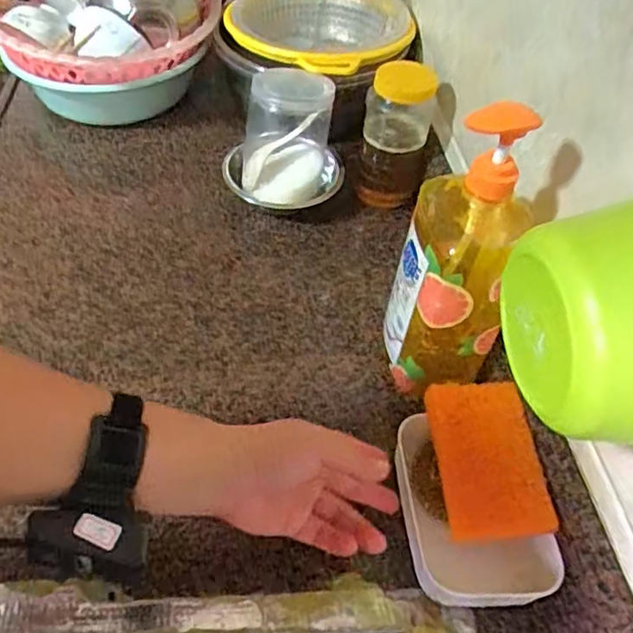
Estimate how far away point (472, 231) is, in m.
0.481
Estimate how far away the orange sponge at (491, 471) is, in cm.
50.3
